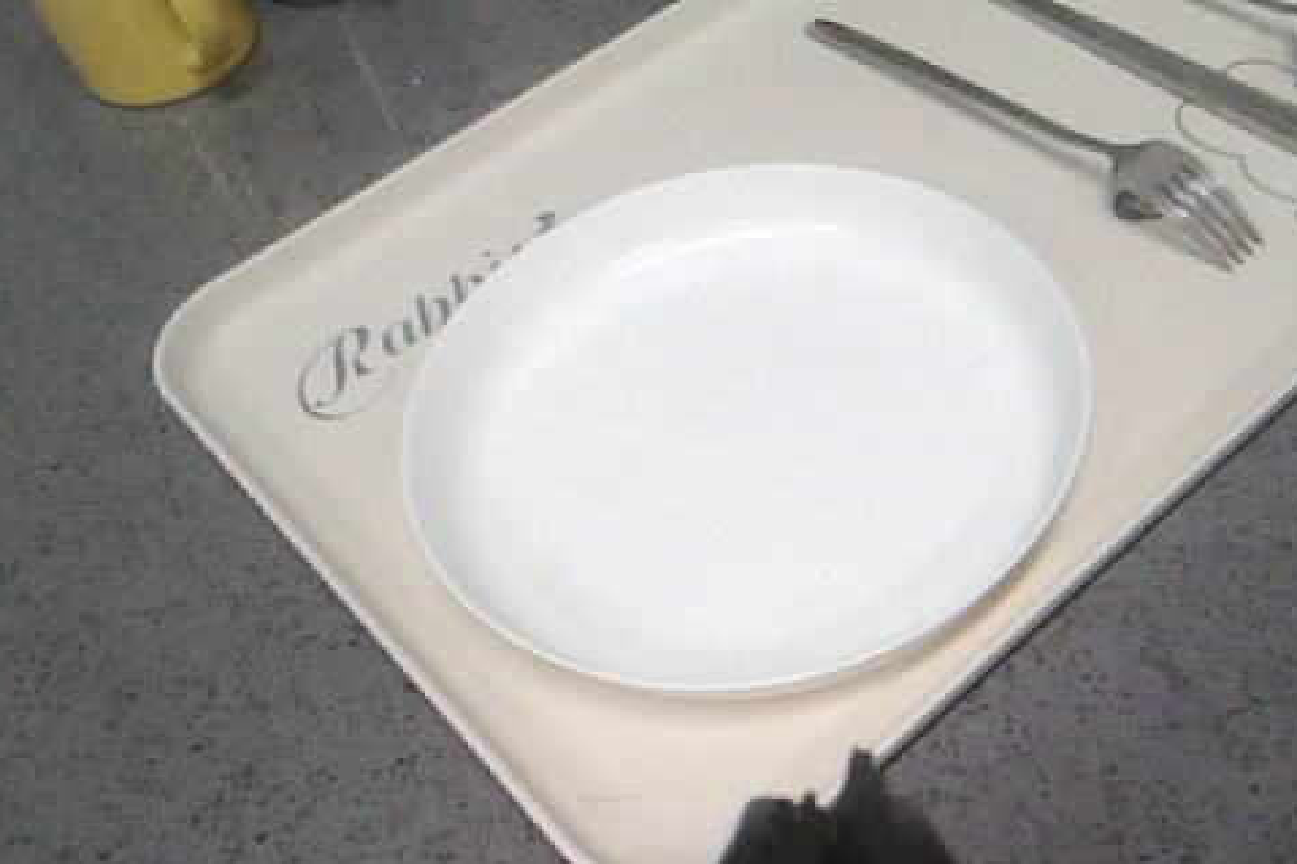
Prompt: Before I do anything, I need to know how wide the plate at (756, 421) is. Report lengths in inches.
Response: Maybe 7.1 inches.

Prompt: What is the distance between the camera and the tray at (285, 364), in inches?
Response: About 15.9 inches from the camera.

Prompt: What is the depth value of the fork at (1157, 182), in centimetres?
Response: Maybe 40.9 centimetres.

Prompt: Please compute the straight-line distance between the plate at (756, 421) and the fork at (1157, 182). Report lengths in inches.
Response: Somewhere around 5.8 inches.

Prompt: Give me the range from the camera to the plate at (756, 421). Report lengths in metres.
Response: 0.372 metres, roughly.

